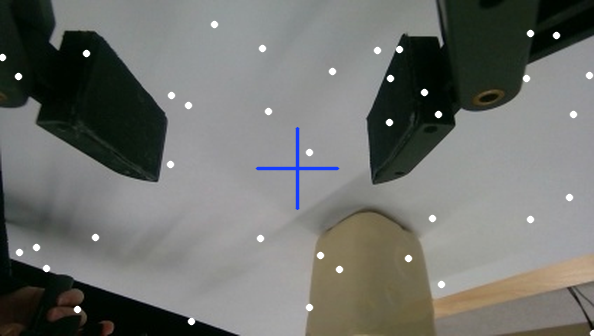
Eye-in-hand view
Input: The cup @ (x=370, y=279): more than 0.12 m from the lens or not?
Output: Yep.
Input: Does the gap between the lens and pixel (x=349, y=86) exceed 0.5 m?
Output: Nope.
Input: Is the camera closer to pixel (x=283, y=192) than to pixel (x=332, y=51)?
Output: Nope.
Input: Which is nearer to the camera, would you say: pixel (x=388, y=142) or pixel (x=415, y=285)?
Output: pixel (x=388, y=142)
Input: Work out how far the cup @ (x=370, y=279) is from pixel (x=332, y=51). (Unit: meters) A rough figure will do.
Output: 0.16
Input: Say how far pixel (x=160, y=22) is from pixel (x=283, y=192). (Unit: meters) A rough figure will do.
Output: 0.16
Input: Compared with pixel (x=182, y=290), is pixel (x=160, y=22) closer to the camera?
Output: Yep.
